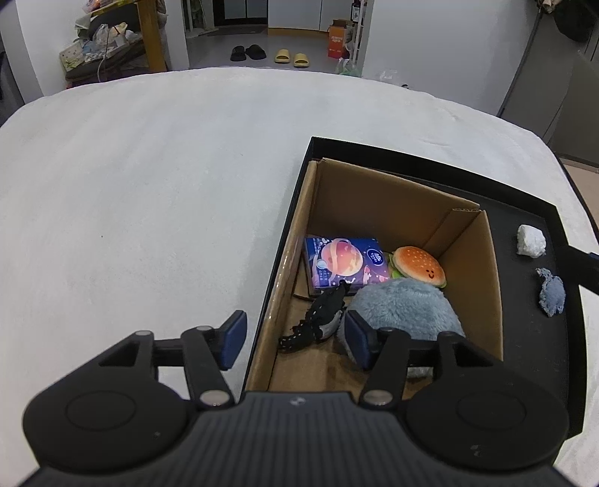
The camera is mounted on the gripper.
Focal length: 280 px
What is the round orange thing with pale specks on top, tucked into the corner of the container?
a toy burger

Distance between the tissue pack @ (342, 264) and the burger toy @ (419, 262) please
6.6 centimetres

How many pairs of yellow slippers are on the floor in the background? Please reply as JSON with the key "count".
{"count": 1}

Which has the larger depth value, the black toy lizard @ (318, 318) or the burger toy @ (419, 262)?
the burger toy

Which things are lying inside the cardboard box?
a purple-blue packet, a toy burger, a fluffy grey-blue plush, a black and white toy

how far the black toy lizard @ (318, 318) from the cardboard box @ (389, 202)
10.8 centimetres

